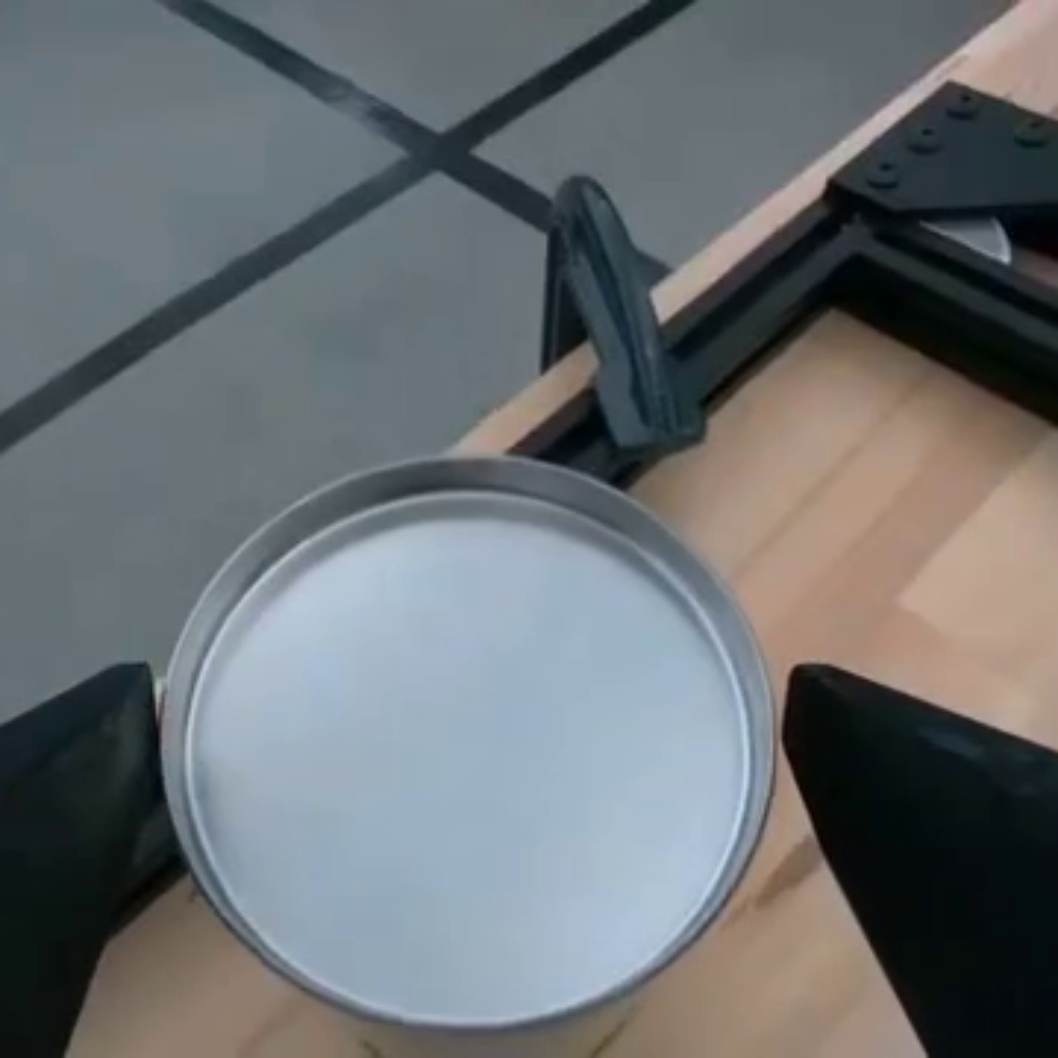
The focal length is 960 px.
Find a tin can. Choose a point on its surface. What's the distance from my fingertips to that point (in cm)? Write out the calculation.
Where the fingertips would meet: pixel (487, 699), depth: about 10.9 cm
Tin can: pixel (462, 733), depth: about 10.8 cm
Ahead = object depth - fingertip depth = 10.8 - 10.9 = -0.1 cm
Right of the fingertips: about -0.3 cm
Down from the fingertips: about 0.4 cm
Straight-line distance = sqrt(ahead^2 + right^2 + down^2) = sqrt((-0.1)^2 + (-0.3)^2 + 0.4^2) = 0.5 cm
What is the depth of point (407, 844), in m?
0.101
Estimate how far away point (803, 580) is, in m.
0.222
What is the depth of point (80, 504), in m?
1.355
